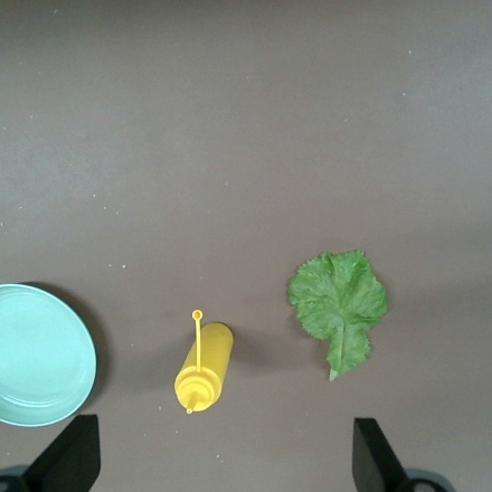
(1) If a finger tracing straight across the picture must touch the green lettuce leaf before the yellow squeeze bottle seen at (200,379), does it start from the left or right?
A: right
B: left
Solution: A
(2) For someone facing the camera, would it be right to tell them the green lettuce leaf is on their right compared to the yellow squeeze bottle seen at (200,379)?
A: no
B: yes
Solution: A
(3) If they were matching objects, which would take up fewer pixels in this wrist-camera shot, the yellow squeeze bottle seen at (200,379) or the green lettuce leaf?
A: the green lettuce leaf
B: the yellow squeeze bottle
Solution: A
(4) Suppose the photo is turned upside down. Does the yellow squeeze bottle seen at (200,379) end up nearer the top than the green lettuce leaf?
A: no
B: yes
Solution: B
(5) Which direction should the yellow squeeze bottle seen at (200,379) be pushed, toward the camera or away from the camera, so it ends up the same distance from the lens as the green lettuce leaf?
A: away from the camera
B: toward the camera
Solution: A
